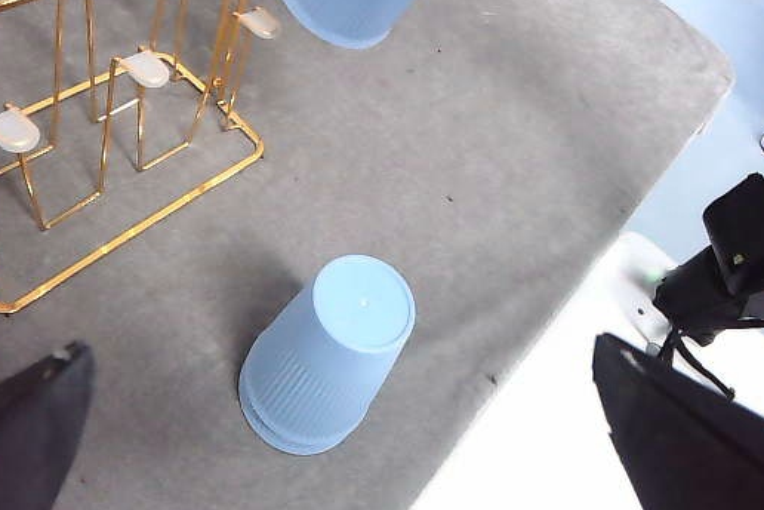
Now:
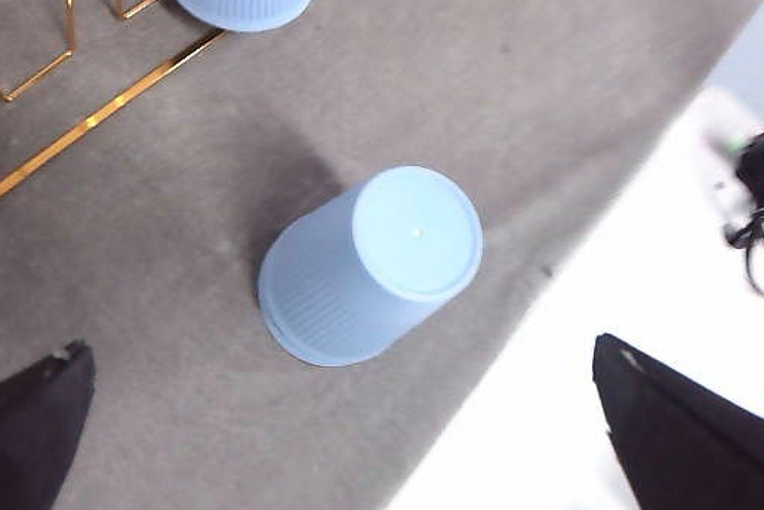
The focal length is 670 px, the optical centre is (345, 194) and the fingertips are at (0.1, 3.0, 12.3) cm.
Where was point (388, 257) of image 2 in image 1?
[342, 321]
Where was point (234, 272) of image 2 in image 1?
[219, 369]
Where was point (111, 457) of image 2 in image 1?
out of view
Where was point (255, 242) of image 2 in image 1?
[238, 345]
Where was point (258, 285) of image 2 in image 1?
[239, 381]
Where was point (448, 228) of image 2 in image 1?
[388, 299]
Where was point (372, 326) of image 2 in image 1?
[334, 388]
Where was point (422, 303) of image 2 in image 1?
[373, 355]
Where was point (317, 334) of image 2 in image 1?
[288, 410]
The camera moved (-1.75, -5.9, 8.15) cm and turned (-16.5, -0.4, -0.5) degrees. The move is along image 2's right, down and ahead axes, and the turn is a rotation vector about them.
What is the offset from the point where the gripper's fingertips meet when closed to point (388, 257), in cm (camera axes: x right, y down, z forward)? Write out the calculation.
Match in image 1: (342, 321)
Lens distortion: small
Corrected for the turn = (342, 321) rotated by (16.5, 0.4, 0.5) degrees = (346, 126)
Parallax in y = 126 - 257 = -131 px
Pixels from centre = 126 - 194 = -68 px
Depth = (focal length * move down - pixels from centre * move ahead) / parallax = (670 * (-5.9) - (-68) * 8.15) / (-131) = (-3953 - (-554.2)) / (-131) = -3398.8 / (-131) = 25.9 cm
Right of the camera = (x - centre x) * depth / focal length = (388 - 345) * 25.9 / 670 = 1.7 cm
Down from the camera = (y - centre y) * depth / focal length = (257 - 194) * 25.9 / 670 = 2.4 cm
From the fingertips = (right, down, depth) - fingertips = (1.7, 2.4, 25.9) - (0.1, 3.0, 12.3) = (1.6, -0.6, 13.6) cm
Between the fingers? no
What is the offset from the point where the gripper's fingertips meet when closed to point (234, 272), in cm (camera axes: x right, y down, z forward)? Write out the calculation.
Match in image 1: (219, 369)
Lens distortion: small
Corrected for the turn = (219, 369) rotated by (16.5, 0.4, 0.5) degrees = (227, 171)
Parallax in y = 171 - 272 = -101 px
Pixels from centre = 171 - 194 = -23 px
Depth = (focal length * move down - pixels from centre * move ahead) / parallax = (670 * (-5.9) - (-23) * 8.15) / (-101) = (-3953 - (-187.45)) / (-101) = -3765.55 / (-101) = 37.3 cm
Right of the camera = (x - centre x) * depth / focal length = (234 - 345) * 37.3 / 670 = -6.2 cm
Down from the camera = (y - centre y) * depth / focal length = (272 - 194) * 37.3 / 670 = 4.3 cm
From the fingertips = (right, down, depth) - fingertips = (-6.2, 4.3, 37.3) - (0.1, 3.0, 12.3) = (-6.3, 1.3, 25.0) cm
Between the fingers? no
